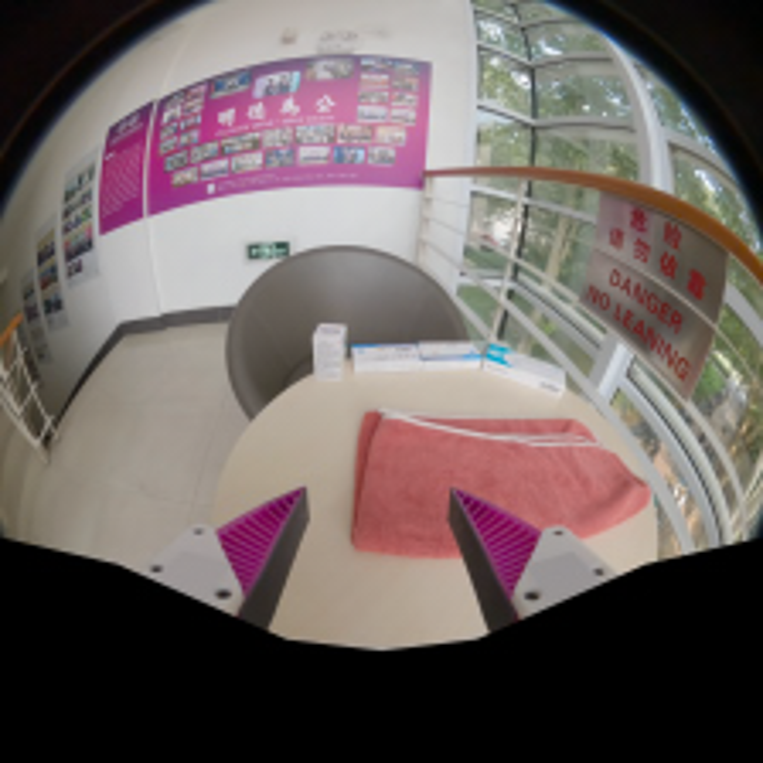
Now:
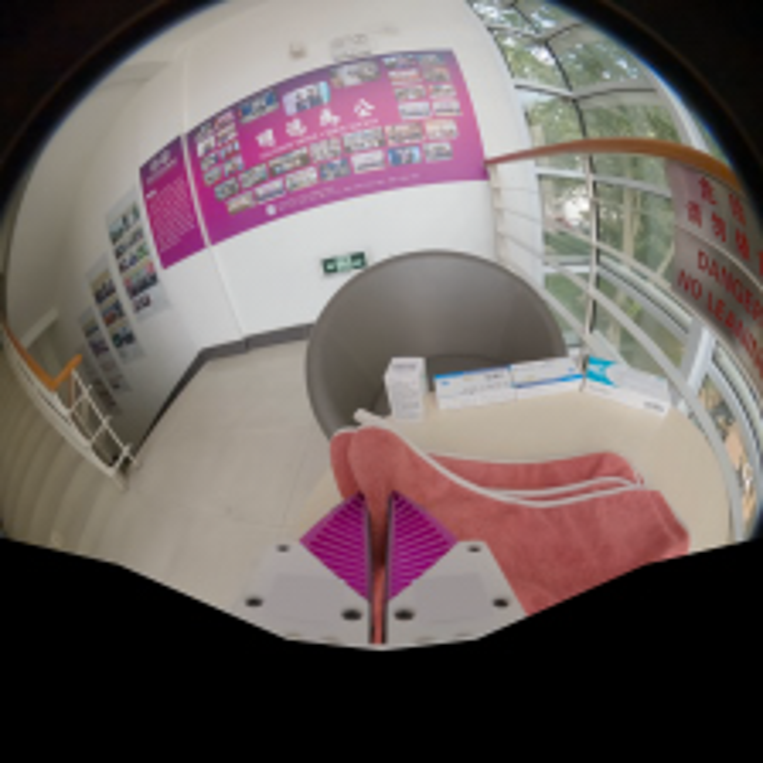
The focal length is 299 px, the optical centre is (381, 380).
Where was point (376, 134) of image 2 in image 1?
[328, 130]
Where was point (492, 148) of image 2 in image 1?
[434, 160]
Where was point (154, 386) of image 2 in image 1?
[74, 358]
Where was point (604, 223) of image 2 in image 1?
[531, 245]
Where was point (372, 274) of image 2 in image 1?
[297, 261]
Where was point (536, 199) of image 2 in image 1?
[465, 213]
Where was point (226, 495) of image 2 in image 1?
[138, 472]
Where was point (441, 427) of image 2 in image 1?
[356, 386]
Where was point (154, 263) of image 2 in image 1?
[93, 228]
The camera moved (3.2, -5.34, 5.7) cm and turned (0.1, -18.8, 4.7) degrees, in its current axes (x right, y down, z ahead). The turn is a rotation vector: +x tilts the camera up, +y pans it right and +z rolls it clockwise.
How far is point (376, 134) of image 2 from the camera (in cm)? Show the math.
Same point in image 1: (328, 130)
Lens distortion: too large to triangulate
Estimated depth ≈ 147.1 cm
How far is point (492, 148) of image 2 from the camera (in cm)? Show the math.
Same point in image 1: (434, 160)
Lens distortion: too large to triangulate
Estimated depth ≈ 144.5 cm
